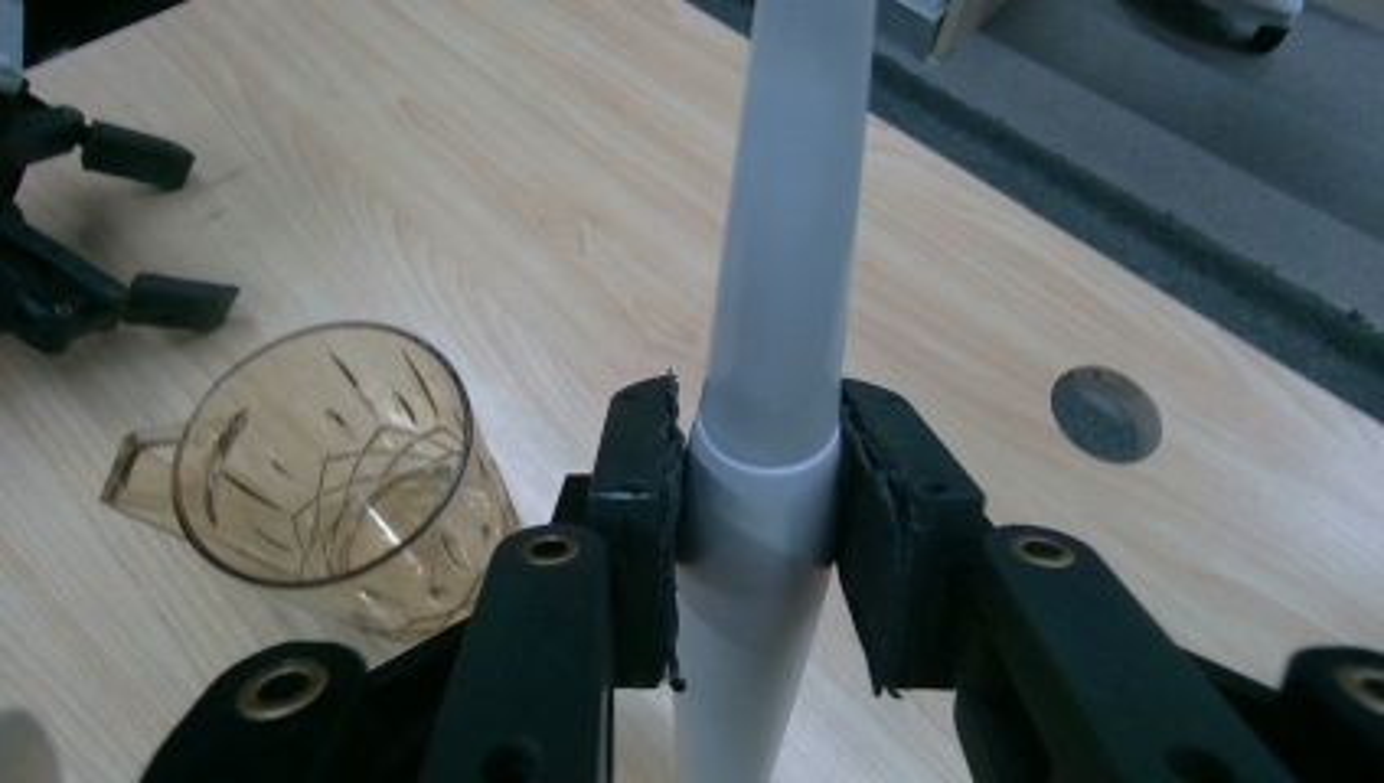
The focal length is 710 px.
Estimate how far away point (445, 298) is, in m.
0.334
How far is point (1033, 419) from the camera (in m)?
0.316
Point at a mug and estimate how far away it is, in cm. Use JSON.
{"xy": [324, 474], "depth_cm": 24.7}
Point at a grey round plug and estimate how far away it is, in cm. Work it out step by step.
Position in the image: (1108, 415)
Edges: (1052, 414), (1157, 414)
Size in pixels = 1157 - 1052 = 105 px
True size ≈ 4.9 cm
Distance = focal length * true size / size in pixels = 710 * 4.9 / 105 = 33.1 cm
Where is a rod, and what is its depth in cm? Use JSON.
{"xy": [791, 243], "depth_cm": 7.6}
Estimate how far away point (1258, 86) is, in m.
1.351
